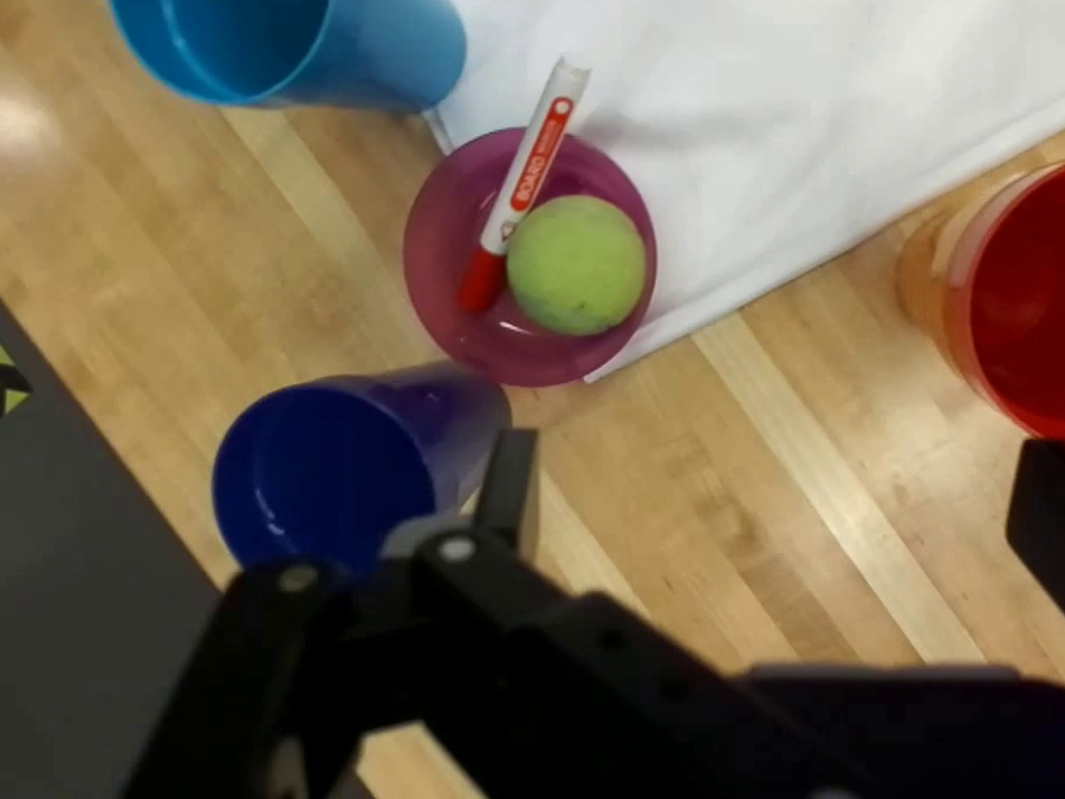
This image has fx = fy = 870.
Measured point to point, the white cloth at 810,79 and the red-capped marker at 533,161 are 13.9 cm apart.
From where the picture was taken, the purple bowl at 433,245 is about 41.7 cm away.
